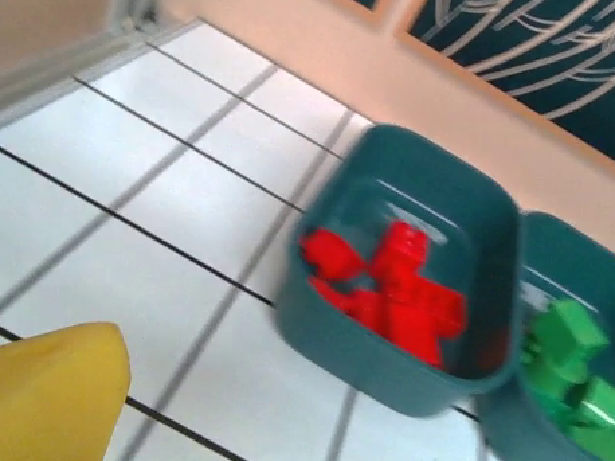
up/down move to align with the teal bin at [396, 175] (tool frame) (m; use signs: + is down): 0.171
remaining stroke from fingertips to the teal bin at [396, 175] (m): 0.383
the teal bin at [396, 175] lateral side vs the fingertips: right
